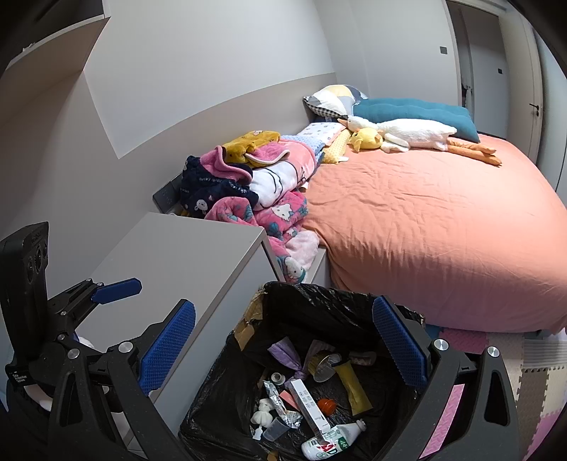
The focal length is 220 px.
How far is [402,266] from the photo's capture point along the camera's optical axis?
65.7cm

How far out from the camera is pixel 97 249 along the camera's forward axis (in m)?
0.489

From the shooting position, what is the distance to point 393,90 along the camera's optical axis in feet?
6.037

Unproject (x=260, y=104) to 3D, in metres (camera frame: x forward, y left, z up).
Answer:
(1.054, 0.129, 0.755)

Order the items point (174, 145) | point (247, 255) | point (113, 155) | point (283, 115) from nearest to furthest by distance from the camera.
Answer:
point (247, 255), point (113, 155), point (174, 145), point (283, 115)

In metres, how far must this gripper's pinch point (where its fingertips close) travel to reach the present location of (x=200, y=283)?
0.263

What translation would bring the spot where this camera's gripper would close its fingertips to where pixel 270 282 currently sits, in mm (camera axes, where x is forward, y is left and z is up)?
(300, 29, -52)

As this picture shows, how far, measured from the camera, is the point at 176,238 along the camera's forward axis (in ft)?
1.546

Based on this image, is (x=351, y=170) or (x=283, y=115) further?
(x=283, y=115)

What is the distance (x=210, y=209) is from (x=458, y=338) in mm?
1138

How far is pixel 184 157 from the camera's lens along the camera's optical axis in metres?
0.732

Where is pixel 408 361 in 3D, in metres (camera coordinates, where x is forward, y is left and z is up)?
(0.071, -0.054, -0.053)

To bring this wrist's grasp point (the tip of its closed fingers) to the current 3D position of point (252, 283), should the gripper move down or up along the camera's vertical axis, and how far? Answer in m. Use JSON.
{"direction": "down", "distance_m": 0.048}

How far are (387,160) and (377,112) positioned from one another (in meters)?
0.612

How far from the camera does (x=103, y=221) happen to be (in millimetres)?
498

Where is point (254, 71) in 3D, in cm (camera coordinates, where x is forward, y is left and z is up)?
(94.4, 16.1, 93.0)

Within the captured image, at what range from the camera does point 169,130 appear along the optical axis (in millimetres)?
642

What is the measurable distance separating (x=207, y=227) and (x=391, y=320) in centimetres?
44.0

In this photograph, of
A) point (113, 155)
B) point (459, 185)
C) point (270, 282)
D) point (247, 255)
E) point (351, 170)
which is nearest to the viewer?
point (247, 255)

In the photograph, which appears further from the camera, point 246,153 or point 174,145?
point 246,153

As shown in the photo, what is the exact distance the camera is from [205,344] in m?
0.307

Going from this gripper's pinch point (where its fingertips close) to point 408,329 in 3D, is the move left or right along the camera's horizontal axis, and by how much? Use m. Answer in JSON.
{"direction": "right", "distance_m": 0.056}

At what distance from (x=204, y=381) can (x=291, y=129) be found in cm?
147.9

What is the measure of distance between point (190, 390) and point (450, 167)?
136.3 cm

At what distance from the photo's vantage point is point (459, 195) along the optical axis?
718 mm

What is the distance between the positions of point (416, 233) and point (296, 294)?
0.529 meters

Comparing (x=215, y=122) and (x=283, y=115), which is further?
(x=283, y=115)
